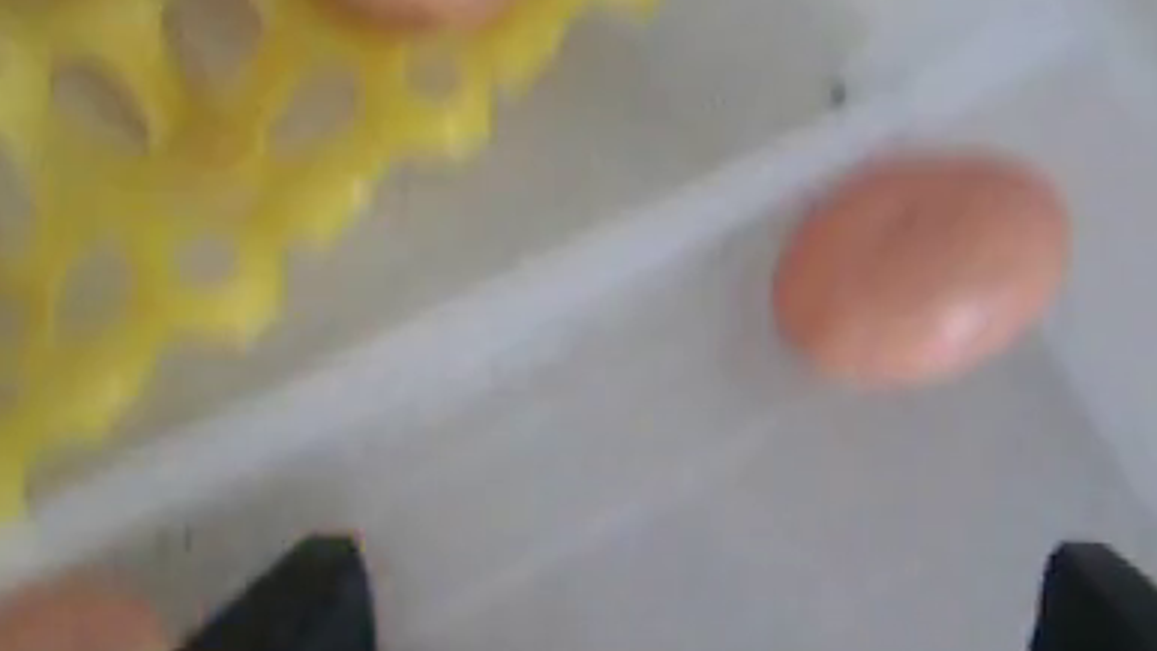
What's the minimum gripper opening that fits around the brown egg at 921,268 (cm)?
5 centimeters
depth from camera for the brown egg at 921,268
(Unit: cm)
25 centimeters
